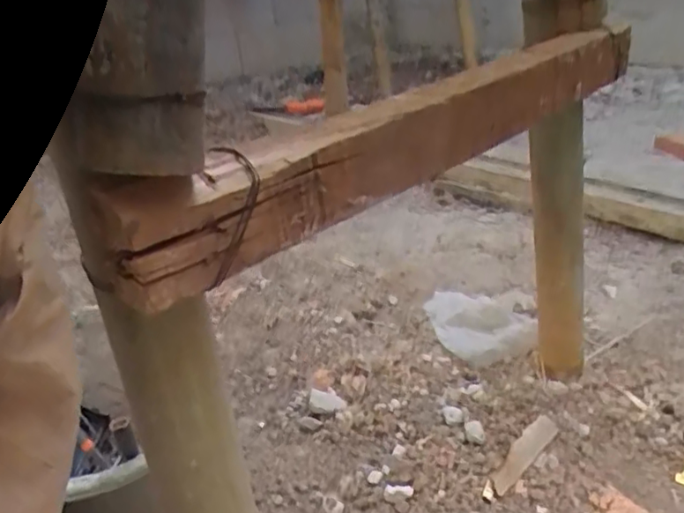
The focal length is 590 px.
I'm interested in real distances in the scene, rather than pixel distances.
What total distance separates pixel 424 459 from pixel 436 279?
385 millimetres

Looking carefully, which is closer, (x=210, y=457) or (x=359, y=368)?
(x=210, y=457)

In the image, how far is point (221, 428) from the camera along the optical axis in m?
0.343

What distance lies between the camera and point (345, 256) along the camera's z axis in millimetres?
1117

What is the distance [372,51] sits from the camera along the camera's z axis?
2.443 m

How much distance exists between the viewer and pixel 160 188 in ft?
0.876

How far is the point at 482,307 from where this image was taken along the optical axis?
2.971 feet

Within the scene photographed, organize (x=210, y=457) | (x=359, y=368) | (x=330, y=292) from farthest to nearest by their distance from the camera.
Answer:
1. (x=330, y=292)
2. (x=359, y=368)
3. (x=210, y=457)

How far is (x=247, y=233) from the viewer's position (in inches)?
11.61

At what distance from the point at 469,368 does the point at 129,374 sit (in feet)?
1.900

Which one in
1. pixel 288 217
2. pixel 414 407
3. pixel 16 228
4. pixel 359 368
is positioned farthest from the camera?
pixel 359 368

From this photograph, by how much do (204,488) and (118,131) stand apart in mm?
225

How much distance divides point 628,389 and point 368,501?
1.192ft

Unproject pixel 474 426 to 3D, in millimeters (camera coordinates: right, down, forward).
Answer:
(161, 206, 720)

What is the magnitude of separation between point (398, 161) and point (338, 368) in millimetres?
524

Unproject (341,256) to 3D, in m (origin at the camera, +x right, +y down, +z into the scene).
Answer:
(-0.001, 0.001, 1.120)

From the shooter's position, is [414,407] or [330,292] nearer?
[414,407]

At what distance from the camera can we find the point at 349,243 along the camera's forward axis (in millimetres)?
1140

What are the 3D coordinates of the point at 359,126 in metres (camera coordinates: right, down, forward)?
(0.010, -0.073, 0.331)

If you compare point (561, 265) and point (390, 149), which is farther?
point (561, 265)

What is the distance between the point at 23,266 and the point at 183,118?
0.084 m

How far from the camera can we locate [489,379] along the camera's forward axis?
0.802 m

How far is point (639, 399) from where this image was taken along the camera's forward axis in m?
0.724
